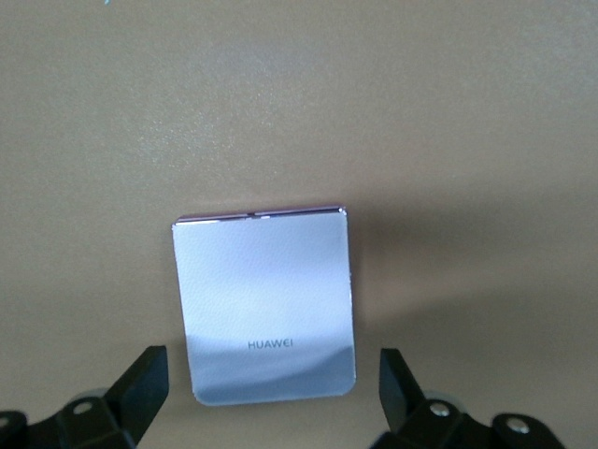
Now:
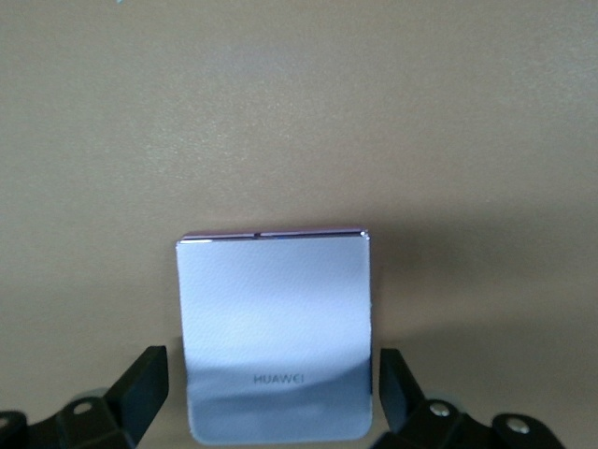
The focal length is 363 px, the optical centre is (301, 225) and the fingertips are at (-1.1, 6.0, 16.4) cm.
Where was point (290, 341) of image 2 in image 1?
[278, 310]
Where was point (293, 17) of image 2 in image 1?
[269, 12]
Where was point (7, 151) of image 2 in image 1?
[9, 148]
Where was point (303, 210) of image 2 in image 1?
[287, 192]
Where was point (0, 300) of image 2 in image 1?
[12, 287]
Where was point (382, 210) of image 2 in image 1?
[359, 189]
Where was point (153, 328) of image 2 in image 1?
[156, 305]
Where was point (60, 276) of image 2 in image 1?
[66, 262]
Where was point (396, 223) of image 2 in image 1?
[373, 200]
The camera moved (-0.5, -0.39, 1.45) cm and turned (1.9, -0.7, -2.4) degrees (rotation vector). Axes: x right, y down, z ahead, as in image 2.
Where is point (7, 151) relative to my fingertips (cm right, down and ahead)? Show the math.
In image 1: (9, 148)
Lens distortion: small
Without the rotation = (9, 148) rotated by (-1.9, 0.7, 2.4) degrees = (21, 149)
Disparity in x = 21 - 7 = 14 px
Pixels from centre = 21 - 301 = -280 px
Depth = (focal length * move right - pixels from centre * move ahead) / disparity = (363 * (-0.5) - (-280) * 1.45) / 14 = (-181.5 - (-406)) / 14 = 224.5 / 14 = 16.0 cm
Right of the camera = (x - centre x) * depth / focal length = (7 - 301) * 16.0 / 363 = -13.0 cm
Down from the camera = (y - centre y) * depth / focal length = (151 - 225) * 16.0 / 363 = -3.3 cm
Offset = (right, down, depth) - fingertips = (-13.0, -3.3, 16.0) - (-1.1, 6.0, 16.4) = (-11.9, -9.3, -0.4) cm
Would the fingertips close on that exact spot? no
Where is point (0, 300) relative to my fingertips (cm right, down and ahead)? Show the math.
In image 1: (12, 287)
Lens distortion: small
Without the rotation = (12, 287) rotated by (-1.9, 0.7, 2.4) degrees = (15, 287)
Disparity in x = 15 - 0 = 15 px
Pixels from centre = 15 - 301 = -286 px
Depth = (focal length * move right - pixels from centre * move ahead) / disparity = (363 * (-0.5) - (-286) * 1.45) / 15 = (-181.5 - (-414.7)) / 15 = 233.2 / 15 = 15.5 cm
Right of the camera = (x - centre x) * depth / focal length = (0 - 301) * 15.5 / 363 = -12.9 cm
Down from the camera = (y - centre y) * depth / focal length = (300 - 225) * 15.5 / 363 = 3.2 cm
Offset = (right, down, depth) - fingertips = (-12.9, 3.2, 15.5) - (-1.1, 6.0, 16.4) = (-11.8, -2.8, -0.9) cm
Would the fingertips close on that exact spot? no
